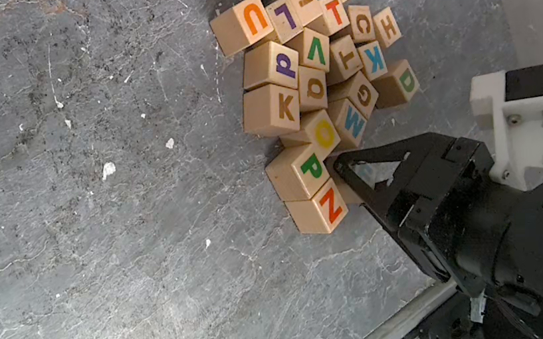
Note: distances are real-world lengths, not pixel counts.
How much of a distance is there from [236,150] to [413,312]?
0.780ft

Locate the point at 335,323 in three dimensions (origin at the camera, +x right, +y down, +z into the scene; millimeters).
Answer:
(46, 117, 405)

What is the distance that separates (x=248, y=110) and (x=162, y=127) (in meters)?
0.077

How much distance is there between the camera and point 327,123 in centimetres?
38.1

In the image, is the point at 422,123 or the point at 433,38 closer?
the point at 422,123

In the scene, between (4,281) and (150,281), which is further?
(150,281)

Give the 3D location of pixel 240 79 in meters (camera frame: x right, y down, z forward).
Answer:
(-0.027, -0.067, 0.363)

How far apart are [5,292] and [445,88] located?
0.506 m

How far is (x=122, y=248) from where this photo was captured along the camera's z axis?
27.5 centimetres

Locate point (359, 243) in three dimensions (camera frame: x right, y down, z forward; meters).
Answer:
(0.069, 0.060, 0.438)

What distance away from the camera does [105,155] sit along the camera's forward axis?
272 mm

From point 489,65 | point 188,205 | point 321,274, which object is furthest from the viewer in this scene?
point 489,65

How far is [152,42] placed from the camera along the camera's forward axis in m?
0.308

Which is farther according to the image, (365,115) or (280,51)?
(365,115)

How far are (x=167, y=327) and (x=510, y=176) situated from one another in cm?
23.6

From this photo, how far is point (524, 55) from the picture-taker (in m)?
0.763

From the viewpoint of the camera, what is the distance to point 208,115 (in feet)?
1.101

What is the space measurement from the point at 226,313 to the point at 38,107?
0.189m

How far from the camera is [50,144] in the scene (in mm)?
247

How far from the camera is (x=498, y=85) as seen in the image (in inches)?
14.56

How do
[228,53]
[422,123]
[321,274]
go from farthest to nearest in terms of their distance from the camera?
[422,123]
[321,274]
[228,53]

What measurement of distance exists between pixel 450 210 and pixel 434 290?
0.685 feet

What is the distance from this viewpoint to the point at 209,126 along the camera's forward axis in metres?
0.336
